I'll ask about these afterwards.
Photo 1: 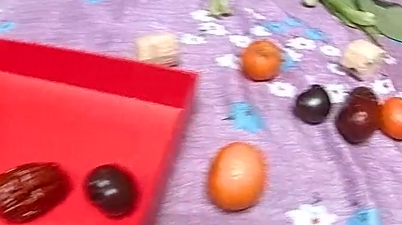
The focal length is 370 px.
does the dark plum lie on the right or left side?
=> left
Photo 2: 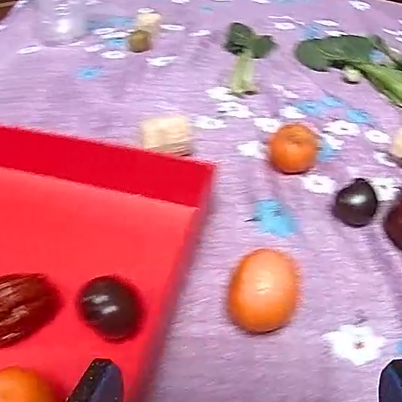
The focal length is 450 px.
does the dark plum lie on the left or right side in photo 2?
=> left
